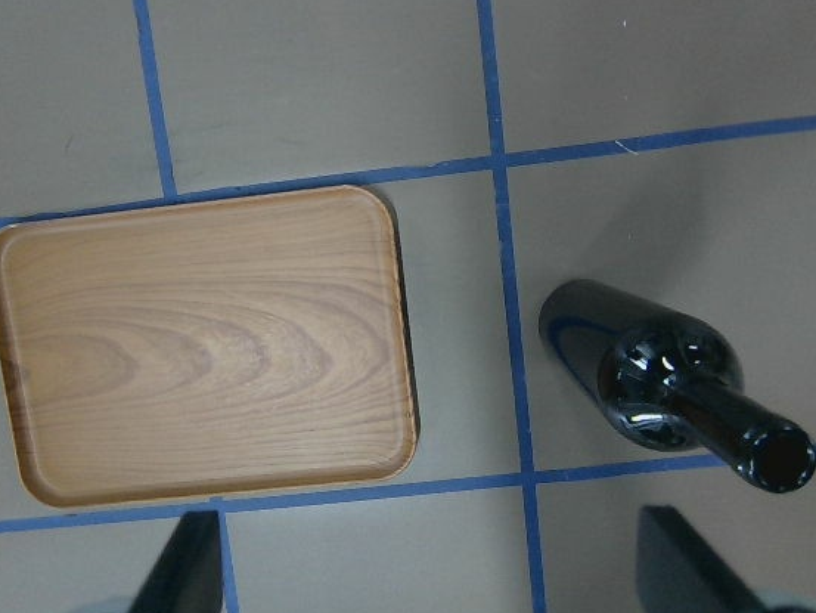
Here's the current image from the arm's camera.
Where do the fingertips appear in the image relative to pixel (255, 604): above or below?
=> Above.
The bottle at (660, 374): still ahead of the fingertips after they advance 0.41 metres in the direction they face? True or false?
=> False.
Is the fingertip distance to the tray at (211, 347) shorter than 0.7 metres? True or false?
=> True.
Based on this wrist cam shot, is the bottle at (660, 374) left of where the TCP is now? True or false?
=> False.
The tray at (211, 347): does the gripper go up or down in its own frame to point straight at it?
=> Down.
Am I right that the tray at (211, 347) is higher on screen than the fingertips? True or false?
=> True.
